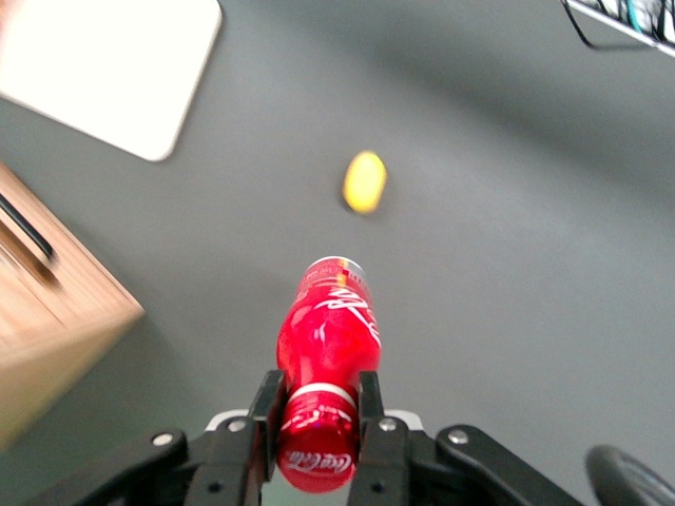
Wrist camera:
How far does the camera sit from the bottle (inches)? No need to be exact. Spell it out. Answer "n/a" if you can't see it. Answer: Six inches.
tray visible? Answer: Yes.
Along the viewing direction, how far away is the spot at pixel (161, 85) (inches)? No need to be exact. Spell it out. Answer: Twenty-five inches.
